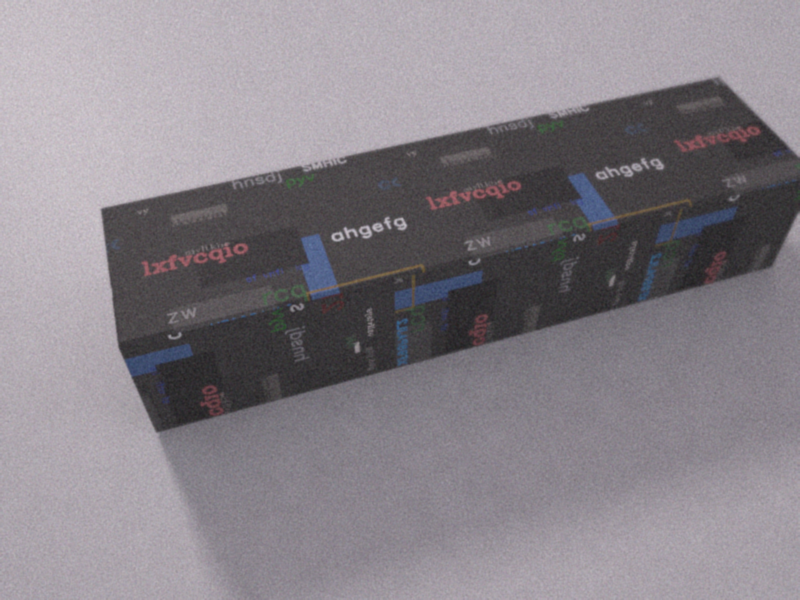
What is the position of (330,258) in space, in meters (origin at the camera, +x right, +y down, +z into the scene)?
(-0.017, -0.010, 0.195)

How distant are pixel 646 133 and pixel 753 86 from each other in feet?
0.340

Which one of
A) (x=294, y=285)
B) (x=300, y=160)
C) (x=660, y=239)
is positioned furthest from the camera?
(x=300, y=160)

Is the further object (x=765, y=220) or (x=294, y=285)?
(x=765, y=220)

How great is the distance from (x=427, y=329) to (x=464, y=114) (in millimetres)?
111

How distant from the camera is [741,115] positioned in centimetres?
23.0

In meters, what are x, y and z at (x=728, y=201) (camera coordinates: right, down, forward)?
(0.084, -0.025, 0.211)

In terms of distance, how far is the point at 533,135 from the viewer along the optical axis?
22.5 cm

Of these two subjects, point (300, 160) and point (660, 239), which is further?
point (300, 160)

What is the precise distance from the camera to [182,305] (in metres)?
0.186

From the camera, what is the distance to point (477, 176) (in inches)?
8.43

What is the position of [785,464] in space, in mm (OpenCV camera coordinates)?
(94, 40, 200)

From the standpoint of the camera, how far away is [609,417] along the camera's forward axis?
209mm

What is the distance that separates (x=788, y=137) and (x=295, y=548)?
0.707 feet

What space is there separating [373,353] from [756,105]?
17.9 cm

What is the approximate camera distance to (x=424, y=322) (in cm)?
20.8

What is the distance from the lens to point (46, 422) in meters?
0.209

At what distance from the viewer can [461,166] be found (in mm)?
217

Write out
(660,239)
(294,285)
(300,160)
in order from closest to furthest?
(294,285) → (660,239) → (300,160)

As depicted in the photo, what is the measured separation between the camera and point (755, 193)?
0.212 m

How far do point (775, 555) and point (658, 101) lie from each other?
12.5cm
